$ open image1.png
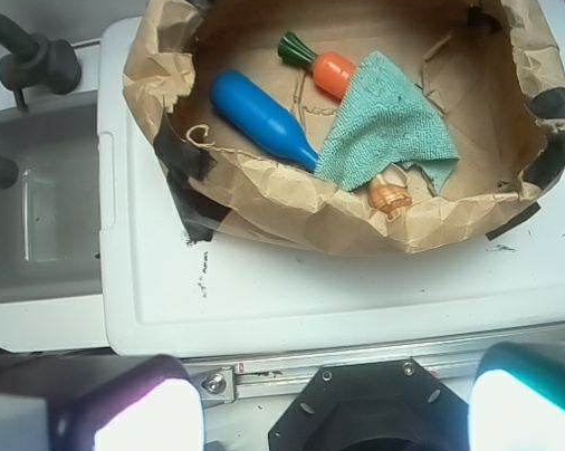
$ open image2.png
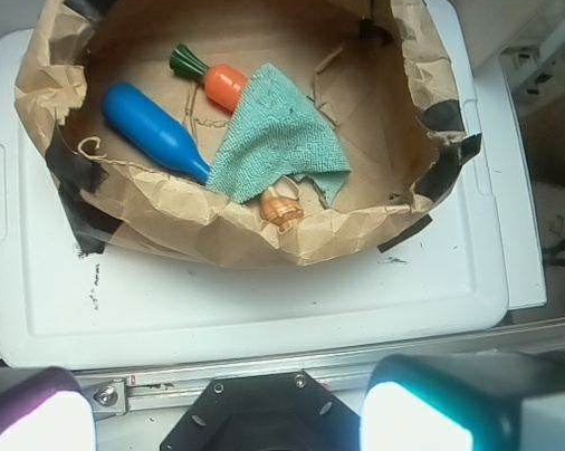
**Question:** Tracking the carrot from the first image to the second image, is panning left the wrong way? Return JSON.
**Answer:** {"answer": "no"}

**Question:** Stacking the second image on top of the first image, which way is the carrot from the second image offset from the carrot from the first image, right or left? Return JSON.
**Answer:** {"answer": "left"}

